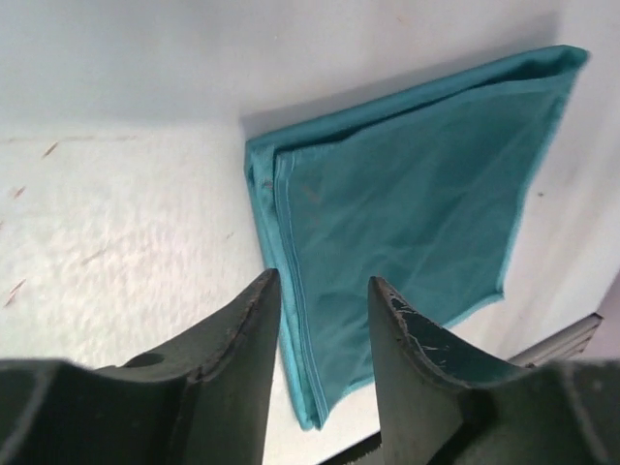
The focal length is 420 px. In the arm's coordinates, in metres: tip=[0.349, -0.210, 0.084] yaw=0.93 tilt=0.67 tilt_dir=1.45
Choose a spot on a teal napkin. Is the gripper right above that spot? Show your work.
Teal napkin: at (390, 181)
Where the gripper would land: (236, 205)
Gap right in the image ≈ 0.095 m
Gap up in the image ≈ -0.012 m (measured parallel to the ground, though from here the point appears above the landing spot)
Image right, in the arm's axes = (cos(yaw), sin(yaw)) = (cos(0.93), sin(0.93)) = (0.598, 0.802)
Image up, in the arm's axes = (-sin(yaw), cos(yaw)) = (-0.802, 0.598)
Move = gap right · image right + gap up · image up = 0.095 · (0.598, 0.802) + (-0.012) · (-0.802, 0.598) = (0.066, 0.069) m
Goal = tip + move = (0.349, -0.210) + (0.066, 0.069) = (0.415, -0.141) m
Length of the move = √(0.066² + 0.069²) = 0.095 m
Lined up (within 0.02 m)? 0.095 ≥ 0.02, so no
